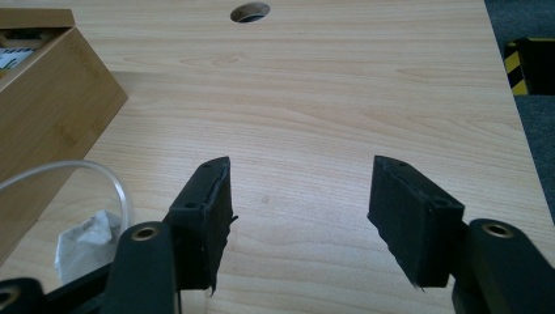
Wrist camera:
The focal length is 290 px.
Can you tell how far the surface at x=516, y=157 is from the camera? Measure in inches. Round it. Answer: 7
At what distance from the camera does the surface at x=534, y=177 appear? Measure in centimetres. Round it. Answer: 17
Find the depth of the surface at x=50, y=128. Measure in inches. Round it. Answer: 8
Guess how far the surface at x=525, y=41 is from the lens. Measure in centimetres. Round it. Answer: 117
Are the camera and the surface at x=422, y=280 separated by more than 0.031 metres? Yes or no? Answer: yes
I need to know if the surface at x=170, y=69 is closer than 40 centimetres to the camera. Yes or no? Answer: yes
